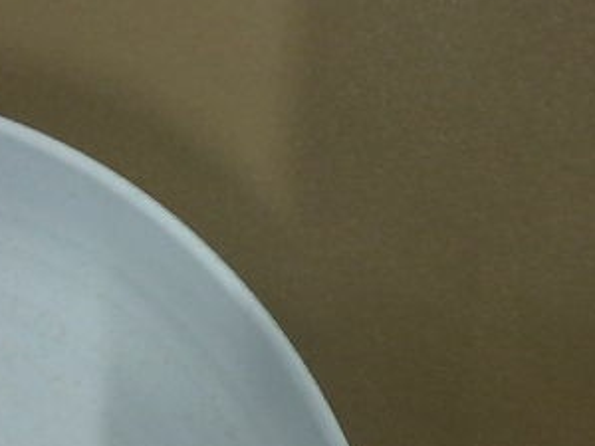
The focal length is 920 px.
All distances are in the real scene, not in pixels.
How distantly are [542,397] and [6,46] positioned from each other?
0.438ft

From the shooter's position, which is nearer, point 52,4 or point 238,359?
point 238,359

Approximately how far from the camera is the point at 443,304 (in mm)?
181

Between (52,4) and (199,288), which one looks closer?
(199,288)

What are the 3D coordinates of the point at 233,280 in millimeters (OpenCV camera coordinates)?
(-12, 10, 167)

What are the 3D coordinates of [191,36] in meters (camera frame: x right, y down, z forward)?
(-0.022, -0.039, 0.194)

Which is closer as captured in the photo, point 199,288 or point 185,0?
point 199,288

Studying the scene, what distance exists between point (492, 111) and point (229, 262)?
2.42 inches

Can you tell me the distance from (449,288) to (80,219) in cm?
7.3

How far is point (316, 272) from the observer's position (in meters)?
0.185

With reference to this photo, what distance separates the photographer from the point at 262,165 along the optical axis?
18.9 centimetres

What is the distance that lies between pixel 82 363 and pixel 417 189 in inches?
2.99

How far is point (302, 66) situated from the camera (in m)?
0.190

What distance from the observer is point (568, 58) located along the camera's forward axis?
18.1cm

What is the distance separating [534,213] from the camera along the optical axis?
180 mm

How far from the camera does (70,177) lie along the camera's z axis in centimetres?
17.1

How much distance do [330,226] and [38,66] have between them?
7.2cm

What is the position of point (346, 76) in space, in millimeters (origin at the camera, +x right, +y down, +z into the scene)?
(10, -30, 188)

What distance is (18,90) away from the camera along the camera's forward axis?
19.9 cm

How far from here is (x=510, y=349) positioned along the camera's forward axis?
0.178m

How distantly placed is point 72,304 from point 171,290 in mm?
23
